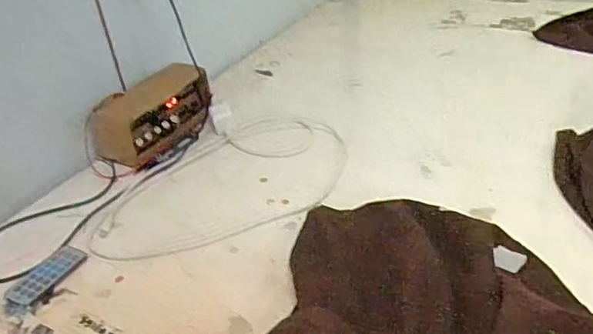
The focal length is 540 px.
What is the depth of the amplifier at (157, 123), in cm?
79.5
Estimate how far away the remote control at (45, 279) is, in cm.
59.1
